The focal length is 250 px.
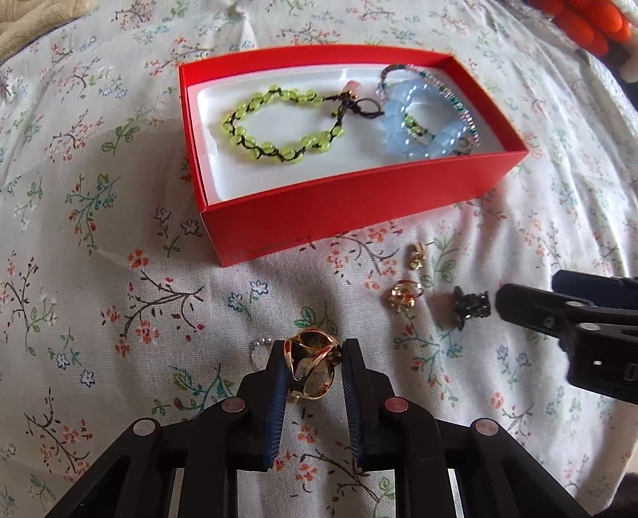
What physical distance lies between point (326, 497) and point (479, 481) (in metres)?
0.100

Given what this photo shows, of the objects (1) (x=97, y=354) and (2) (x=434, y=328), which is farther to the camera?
(2) (x=434, y=328)

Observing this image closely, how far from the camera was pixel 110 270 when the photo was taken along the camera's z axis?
126 millimetres

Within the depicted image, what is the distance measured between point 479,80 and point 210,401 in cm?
35.9

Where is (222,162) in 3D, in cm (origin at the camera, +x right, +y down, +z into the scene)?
(-4.3, -4.7, 11.8)

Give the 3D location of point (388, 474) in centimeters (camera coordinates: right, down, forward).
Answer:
(3.5, 10.6, 12.0)

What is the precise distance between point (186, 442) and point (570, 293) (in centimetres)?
21.5

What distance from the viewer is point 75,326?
0.115 meters

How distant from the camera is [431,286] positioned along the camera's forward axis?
16.0cm

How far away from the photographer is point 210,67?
0.386 ft

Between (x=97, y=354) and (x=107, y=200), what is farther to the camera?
(x=107, y=200)

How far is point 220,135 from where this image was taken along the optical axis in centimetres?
12.2

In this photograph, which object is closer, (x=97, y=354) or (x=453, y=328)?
(x=97, y=354)

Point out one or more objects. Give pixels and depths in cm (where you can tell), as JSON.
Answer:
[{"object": "green bead bracelet", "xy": [275, 123]}, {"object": "silver ring", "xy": [259, 346]}, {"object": "small gold earring", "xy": [417, 255], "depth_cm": 16.2}, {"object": "large gold ring", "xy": [313, 368]}, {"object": "blue bead bracelet", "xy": [422, 119]}, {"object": "red box", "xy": [351, 207], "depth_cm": 12.9}]

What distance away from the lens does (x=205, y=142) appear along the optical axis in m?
0.115

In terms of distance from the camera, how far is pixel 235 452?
6.1cm

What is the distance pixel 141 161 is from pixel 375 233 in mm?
148

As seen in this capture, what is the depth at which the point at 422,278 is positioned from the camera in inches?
6.29
